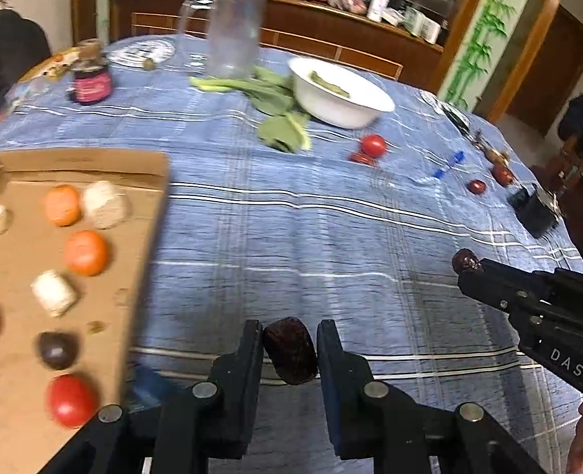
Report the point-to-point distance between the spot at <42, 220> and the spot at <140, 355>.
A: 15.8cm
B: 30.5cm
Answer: A
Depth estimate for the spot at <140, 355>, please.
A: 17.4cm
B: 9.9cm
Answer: A
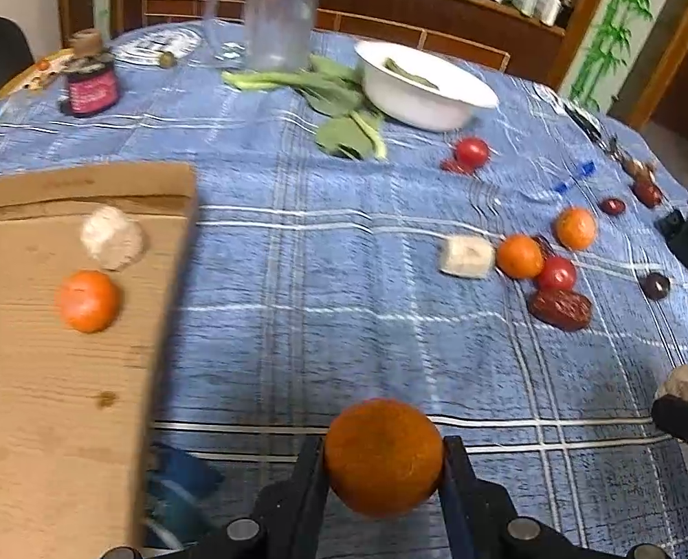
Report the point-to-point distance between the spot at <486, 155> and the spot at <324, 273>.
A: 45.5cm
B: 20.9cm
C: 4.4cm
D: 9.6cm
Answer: B
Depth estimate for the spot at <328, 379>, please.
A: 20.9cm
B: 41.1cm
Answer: A
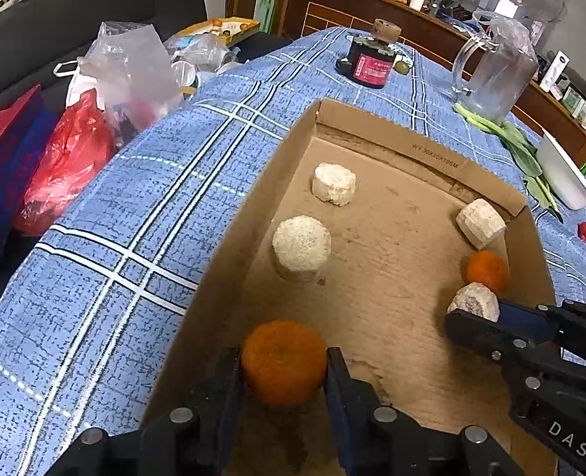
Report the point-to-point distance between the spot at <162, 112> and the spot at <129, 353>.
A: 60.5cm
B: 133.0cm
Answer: A
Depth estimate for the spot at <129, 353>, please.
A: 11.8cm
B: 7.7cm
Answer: A
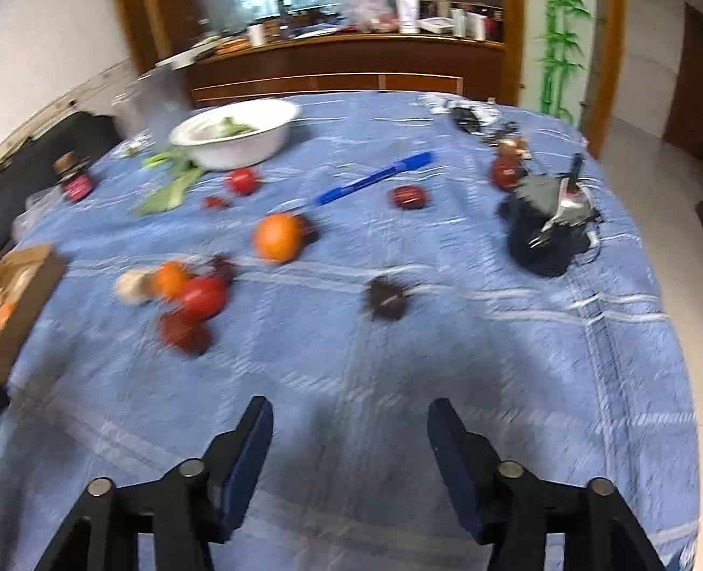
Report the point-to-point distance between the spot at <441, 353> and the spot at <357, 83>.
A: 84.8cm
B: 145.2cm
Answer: A
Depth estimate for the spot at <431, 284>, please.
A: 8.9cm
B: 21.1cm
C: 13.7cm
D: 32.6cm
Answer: B
